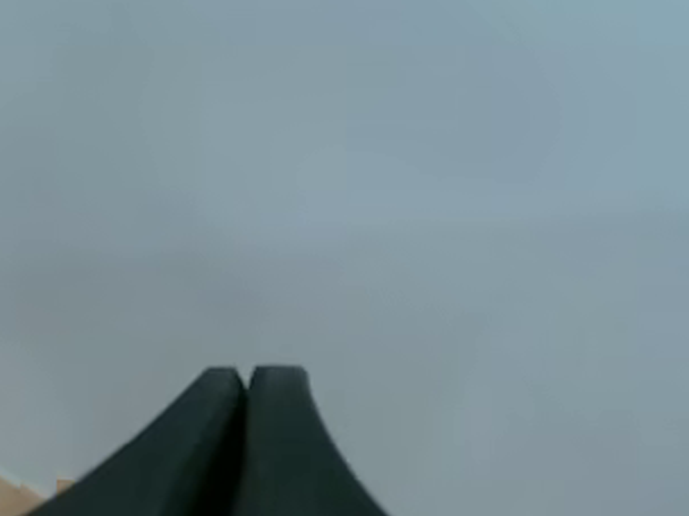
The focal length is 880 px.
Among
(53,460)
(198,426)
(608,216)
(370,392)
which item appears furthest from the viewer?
(53,460)

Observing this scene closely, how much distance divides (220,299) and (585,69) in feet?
0.57

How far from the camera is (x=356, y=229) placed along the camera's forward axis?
30.4cm

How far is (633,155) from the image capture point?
0.25 metres

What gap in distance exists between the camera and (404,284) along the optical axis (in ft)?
1.02

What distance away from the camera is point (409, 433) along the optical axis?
35.8cm

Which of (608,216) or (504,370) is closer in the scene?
(608,216)

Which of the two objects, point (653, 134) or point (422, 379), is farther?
point (422, 379)

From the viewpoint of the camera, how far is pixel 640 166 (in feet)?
0.83

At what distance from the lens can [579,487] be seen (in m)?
0.34

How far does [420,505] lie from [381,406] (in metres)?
0.06

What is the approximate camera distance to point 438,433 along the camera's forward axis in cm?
35.2

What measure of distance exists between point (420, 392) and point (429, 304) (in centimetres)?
4.5

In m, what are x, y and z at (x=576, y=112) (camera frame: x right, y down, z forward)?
(0.067, -0.042, 0.250)

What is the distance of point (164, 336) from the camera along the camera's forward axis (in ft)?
1.23

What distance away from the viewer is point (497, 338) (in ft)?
1.02

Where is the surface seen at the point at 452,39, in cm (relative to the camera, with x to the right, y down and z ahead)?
(3.1, -6.3, 24.9)

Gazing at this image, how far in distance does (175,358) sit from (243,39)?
0.16 m

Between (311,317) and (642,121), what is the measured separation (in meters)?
0.15

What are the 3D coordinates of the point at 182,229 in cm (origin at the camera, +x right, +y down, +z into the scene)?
(-6.1, -1.1, 33.4)

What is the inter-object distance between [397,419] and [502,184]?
12.2 centimetres

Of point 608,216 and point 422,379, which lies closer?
point 608,216

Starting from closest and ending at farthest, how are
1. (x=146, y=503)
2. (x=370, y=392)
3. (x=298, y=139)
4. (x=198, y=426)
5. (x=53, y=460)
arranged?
(x=146, y=503), (x=198, y=426), (x=298, y=139), (x=370, y=392), (x=53, y=460)
